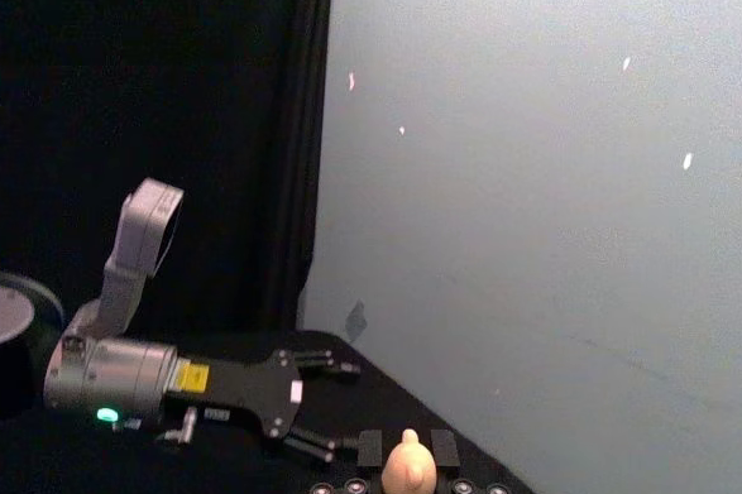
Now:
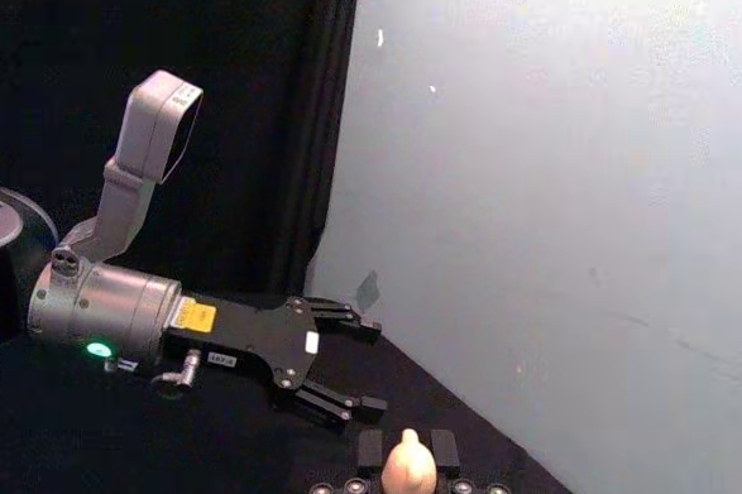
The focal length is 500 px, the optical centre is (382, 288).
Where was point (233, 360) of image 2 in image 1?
[226, 414]
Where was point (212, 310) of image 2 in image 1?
[206, 370]
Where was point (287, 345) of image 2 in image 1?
[274, 397]
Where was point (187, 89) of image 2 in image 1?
[170, 196]
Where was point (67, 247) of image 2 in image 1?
[75, 330]
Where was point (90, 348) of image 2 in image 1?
[100, 414]
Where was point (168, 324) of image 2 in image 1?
[167, 387]
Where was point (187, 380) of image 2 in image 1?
[187, 438]
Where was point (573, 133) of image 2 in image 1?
[528, 173]
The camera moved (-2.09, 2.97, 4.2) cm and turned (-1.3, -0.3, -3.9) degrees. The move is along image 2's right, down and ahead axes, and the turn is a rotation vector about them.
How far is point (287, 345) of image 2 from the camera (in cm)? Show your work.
Match in image 1: (274, 397)
Lens distortion: small
With the camera's turn undone = (274, 397) rotated by (1.3, 0.3, 3.9) degrees = (270, 378)
Shift in y = 378 - 345 = 33 px
Pixels from centre = 378 - 288 = 90 px
Depth = (focal length * move down - pixels from centre * move ahead) / shift = (500 * 2.97 - 90 * 4.2) / 33 = (1485 - 378) / 33 = 1107 / 33 = 33.5 cm
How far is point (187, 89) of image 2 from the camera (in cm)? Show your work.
Match in image 1: (170, 196)
Lens distortion: small
With the camera's turn undone = (170, 196) rotated by (1.3, 0.3, 3.9) degrees = (179, 170)
Shift in y = 170 - 89 = 81 px
Pixels from centre = 170 - 288 = -118 px
Depth = (focal length * move down - pixels from centre * move ahead) / shift = (500 * 2.97 - (-118) * 4.2) / 81 = (1485 - (-495.6)) / 81 = 1980.6 / 81 = 24.5 cm
